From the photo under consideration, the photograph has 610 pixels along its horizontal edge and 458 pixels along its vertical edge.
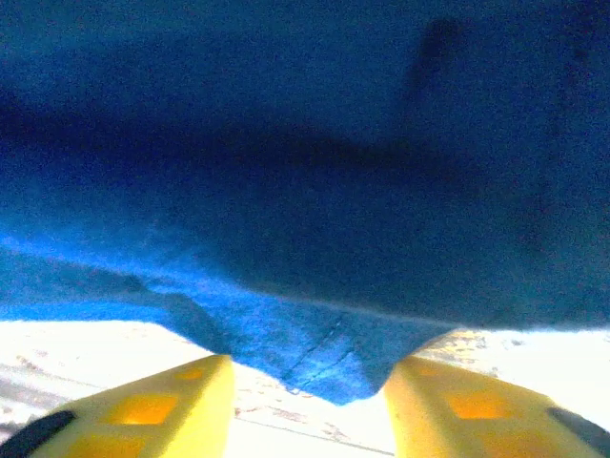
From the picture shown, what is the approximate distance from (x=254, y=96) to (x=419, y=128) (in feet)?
0.100

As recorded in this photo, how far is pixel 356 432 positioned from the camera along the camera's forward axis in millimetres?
132

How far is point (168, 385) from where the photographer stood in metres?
0.074

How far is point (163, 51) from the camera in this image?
0.221 feet

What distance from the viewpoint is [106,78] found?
72 mm

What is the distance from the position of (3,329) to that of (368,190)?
17.1 centimetres

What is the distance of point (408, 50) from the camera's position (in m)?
0.061

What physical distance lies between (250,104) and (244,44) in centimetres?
1.0

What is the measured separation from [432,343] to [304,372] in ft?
0.110

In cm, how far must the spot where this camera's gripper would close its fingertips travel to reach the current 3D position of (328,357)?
0.6

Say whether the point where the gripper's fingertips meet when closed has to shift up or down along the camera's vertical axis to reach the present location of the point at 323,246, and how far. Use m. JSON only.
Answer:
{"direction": "up", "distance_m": 0.032}

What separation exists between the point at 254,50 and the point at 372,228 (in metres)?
0.039

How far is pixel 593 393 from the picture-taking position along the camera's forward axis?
3.04 inches

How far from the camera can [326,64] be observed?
6.5 centimetres

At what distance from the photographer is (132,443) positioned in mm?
58

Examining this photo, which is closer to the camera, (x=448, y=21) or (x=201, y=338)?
(x=448, y=21)

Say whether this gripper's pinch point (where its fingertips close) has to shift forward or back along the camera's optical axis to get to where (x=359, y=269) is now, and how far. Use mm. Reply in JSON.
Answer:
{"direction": "back", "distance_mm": 19}

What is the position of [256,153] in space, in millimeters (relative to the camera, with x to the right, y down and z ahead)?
(-10, -15, 73)

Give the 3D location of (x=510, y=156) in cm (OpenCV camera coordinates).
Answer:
(3.5, -1.3, 6.4)

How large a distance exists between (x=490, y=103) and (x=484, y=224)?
0.021m

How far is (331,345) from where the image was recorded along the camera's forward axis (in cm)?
9.1

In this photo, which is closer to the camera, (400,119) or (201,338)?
(400,119)

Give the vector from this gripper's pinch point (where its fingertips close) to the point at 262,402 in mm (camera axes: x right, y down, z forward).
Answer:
(-17, 27, 41)

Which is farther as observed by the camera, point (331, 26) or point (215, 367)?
point (215, 367)

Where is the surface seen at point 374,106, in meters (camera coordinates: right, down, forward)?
(0.012, -0.022, 0.066)
